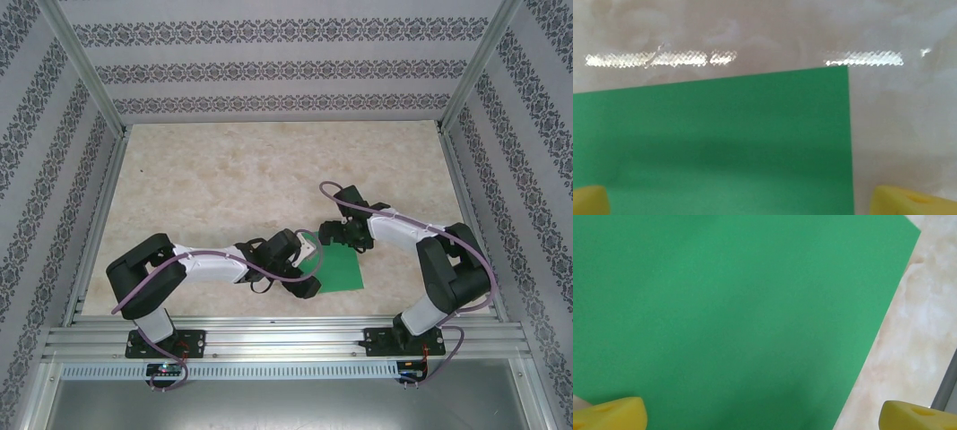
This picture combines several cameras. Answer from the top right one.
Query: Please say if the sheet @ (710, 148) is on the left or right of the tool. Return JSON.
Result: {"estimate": "left"}
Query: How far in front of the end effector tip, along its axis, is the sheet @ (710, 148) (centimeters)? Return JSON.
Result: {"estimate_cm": 1.3}
